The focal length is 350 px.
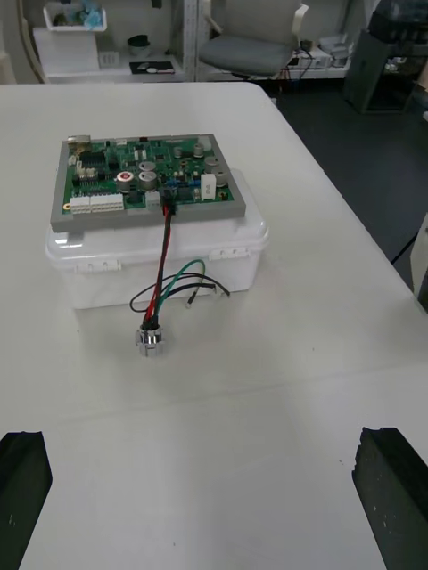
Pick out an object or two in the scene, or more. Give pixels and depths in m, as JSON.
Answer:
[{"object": "black plug", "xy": [168, 209], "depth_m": 0.344}]

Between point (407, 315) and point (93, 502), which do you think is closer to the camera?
point (93, 502)

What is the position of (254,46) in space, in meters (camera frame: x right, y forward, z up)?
(0.272, 2.162, 1.484)

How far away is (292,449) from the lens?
0.356 metres

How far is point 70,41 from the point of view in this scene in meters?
2.240

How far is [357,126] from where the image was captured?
262.4 cm

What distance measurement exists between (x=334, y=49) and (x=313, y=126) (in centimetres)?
81.6

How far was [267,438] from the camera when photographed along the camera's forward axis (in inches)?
14.23

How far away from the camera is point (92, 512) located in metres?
0.310

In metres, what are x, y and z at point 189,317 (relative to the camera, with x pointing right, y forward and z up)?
(-0.028, 0.458, -0.044)

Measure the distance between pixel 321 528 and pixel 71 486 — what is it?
23.1cm

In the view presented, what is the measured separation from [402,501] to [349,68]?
11.239ft

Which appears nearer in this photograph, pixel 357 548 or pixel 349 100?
pixel 357 548

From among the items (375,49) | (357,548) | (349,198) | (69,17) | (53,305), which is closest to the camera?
(357,548)

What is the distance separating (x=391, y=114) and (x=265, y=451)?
3.250 meters

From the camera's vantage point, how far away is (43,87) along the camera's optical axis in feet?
2.990

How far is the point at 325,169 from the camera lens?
2.158 metres

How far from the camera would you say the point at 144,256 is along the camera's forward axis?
381 mm
